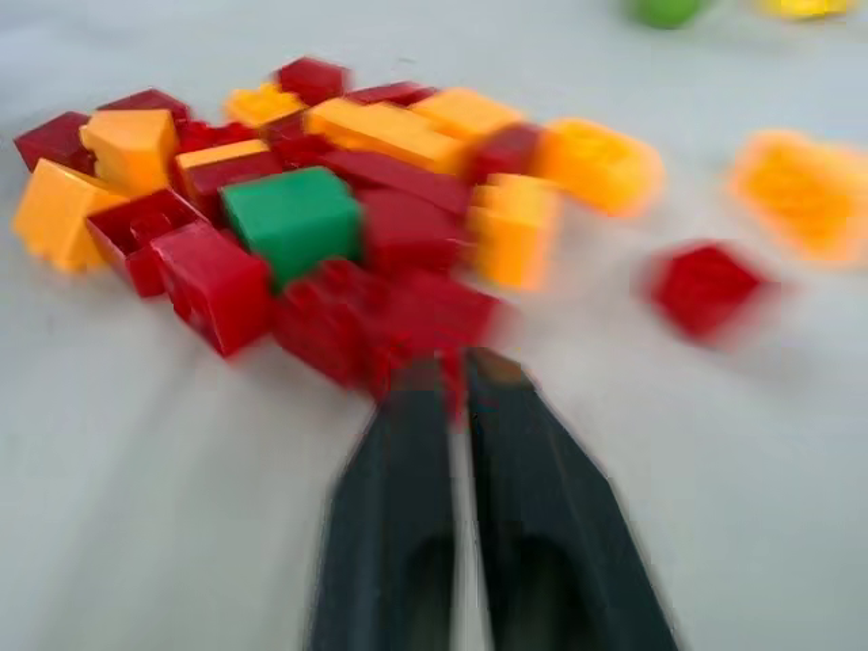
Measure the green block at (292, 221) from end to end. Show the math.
Actual span ≈ 3.8 cm
Endpoints: (243, 242), (350, 197)
Apparent span = √((350 - 243)² + (242 - 197)²) = 116 px
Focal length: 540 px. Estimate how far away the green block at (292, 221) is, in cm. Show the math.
Distance from the camera = focal length × actual span / apparent span = 540 × 3.8 / 116 = 17.7 cm
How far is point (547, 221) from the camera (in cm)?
17.8
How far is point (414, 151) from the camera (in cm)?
20.3
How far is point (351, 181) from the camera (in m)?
0.196
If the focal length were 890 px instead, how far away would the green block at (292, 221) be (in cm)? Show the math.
Distance from the camera = focal length × actual span / apparent span = 890 × 3.8 / 116 = 29.2 cm
